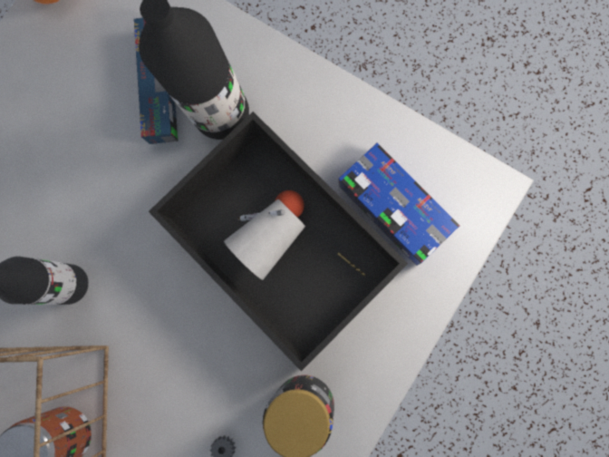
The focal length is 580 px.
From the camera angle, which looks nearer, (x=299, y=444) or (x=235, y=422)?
(x=299, y=444)

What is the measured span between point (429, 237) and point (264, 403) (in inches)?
13.09

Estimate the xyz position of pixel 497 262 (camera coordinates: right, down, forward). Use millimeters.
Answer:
(539, 95, 1594)

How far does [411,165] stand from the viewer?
33.82 inches

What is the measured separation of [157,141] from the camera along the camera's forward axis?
0.882 meters

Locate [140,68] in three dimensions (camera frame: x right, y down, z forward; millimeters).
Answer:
(-243, -237, 866)

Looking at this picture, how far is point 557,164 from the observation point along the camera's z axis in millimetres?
1619

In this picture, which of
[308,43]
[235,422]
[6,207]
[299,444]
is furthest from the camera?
[308,43]

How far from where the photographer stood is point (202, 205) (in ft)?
2.854

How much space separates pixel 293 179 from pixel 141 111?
0.795 feet

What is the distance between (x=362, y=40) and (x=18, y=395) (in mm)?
1308

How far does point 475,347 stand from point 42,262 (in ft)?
3.858

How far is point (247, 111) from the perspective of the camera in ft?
2.870

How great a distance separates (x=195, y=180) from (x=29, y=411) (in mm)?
412

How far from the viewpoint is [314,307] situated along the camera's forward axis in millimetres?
838

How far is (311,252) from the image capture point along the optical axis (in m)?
0.849

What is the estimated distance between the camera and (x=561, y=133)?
1.630 metres

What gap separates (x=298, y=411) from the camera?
0.689 m

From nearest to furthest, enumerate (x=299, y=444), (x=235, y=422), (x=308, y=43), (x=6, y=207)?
(x=299, y=444)
(x=235, y=422)
(x=6, y=207)
(x=308, y=43)

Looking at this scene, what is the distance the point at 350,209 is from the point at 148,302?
33.1cm

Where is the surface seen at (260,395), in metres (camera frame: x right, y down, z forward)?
(-0.063, 0.239, 0.830)

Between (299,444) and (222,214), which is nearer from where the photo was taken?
(299,444)
